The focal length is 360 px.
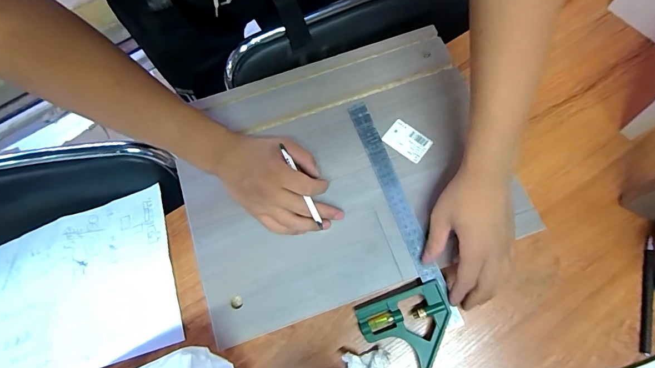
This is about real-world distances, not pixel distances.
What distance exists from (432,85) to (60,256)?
0.554 metres

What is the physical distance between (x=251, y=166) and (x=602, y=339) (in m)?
0.456

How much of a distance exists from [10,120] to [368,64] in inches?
57.18

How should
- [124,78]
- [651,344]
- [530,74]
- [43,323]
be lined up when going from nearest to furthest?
[530,74] → [124,78] → [651,344] → [43,323]

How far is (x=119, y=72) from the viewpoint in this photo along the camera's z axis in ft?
1.149

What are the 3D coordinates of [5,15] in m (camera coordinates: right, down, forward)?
(-0.256, -0.134, 0.289)

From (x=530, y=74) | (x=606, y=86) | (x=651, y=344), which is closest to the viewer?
(x=530, y=74)

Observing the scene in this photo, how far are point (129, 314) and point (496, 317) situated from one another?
437mm

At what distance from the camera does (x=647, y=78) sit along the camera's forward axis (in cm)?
50.1

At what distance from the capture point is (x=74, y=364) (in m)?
0.422

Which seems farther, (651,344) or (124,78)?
(651,344)

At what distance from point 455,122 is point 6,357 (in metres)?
0.628

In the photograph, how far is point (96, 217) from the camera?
49.8 cm

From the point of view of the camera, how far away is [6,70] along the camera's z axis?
0.314m

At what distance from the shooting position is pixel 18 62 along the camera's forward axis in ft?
1.023

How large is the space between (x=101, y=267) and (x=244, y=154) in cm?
24.2

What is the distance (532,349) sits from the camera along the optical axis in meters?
0.406

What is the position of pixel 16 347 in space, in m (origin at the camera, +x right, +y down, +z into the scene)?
(-0.372, 0.196, 0.436)

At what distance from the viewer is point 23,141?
1.314 metres

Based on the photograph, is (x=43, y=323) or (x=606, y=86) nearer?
(x=43, y=323)

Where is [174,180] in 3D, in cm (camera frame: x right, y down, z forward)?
(-21.2, -0.6, 50.0)

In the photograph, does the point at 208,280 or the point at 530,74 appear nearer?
the point at 530,74

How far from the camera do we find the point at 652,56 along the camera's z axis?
0.510 meters
